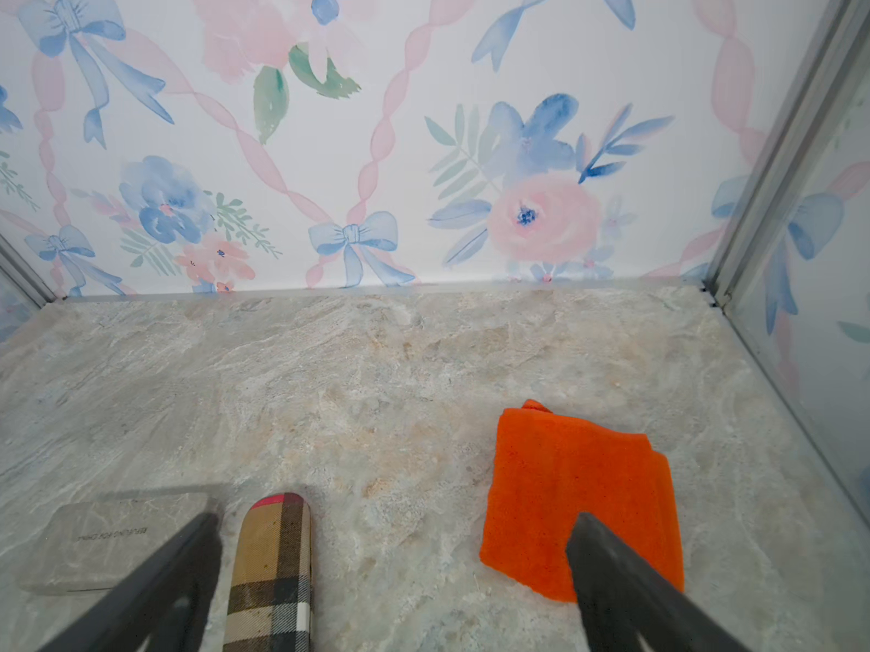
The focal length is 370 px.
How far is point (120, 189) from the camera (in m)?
0.582
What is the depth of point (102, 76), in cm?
47.8
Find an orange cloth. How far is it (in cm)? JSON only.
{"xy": [569, 466], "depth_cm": 29.2}
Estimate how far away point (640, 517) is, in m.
0.279
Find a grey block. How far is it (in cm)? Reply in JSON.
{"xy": [99, 539], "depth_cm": 33.4}
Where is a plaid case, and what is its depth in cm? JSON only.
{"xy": [270, 598], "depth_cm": 27.5}
